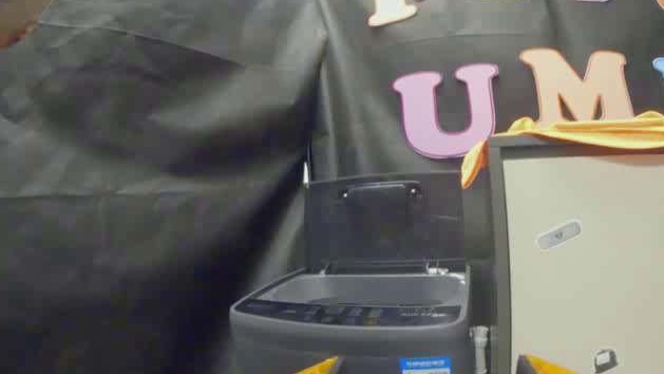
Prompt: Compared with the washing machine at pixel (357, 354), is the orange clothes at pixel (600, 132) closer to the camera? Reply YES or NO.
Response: YES

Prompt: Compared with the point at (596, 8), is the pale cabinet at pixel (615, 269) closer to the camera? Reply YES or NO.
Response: YES

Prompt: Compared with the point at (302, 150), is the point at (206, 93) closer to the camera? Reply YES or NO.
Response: YES

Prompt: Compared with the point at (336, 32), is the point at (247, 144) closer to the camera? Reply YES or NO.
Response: YES

